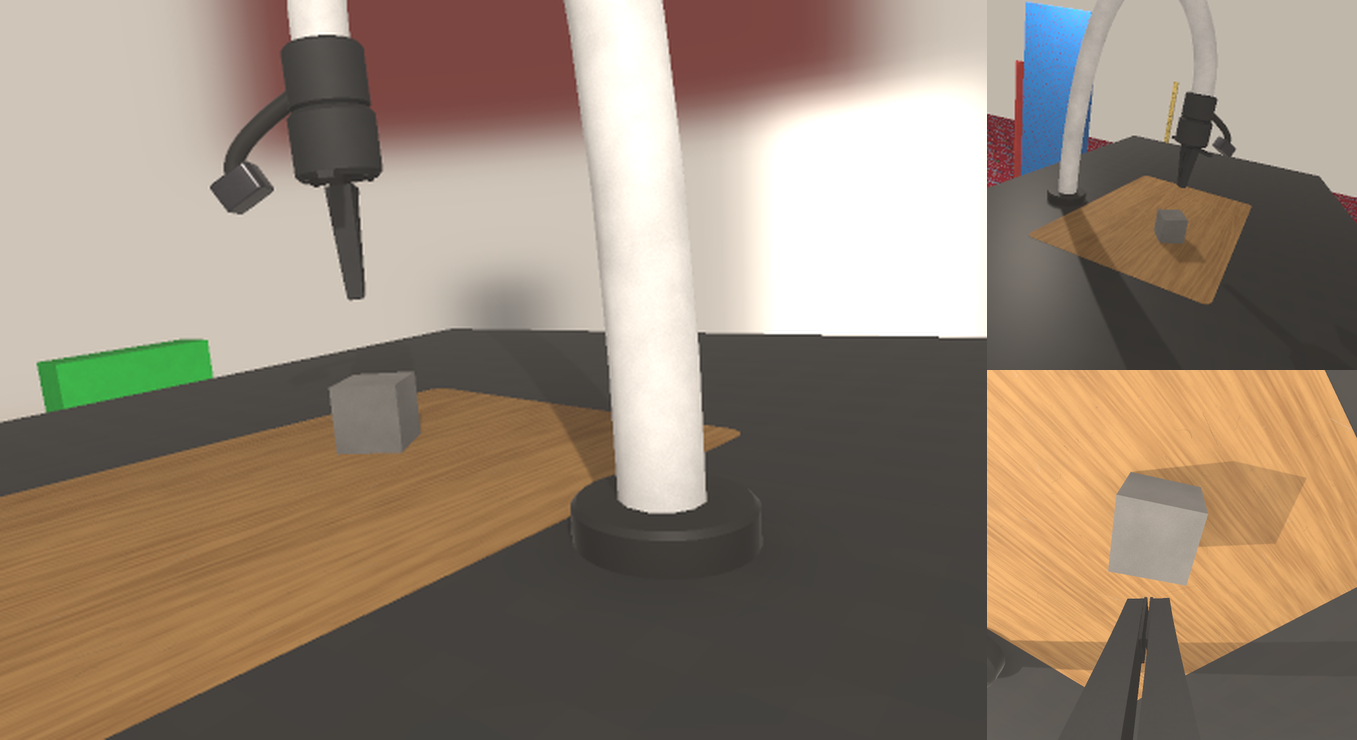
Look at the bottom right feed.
**The cube seen at (x=1156, y=528) — how far ahead of the fingertips along the approach axis in m? Round it.**
~0.06 metres

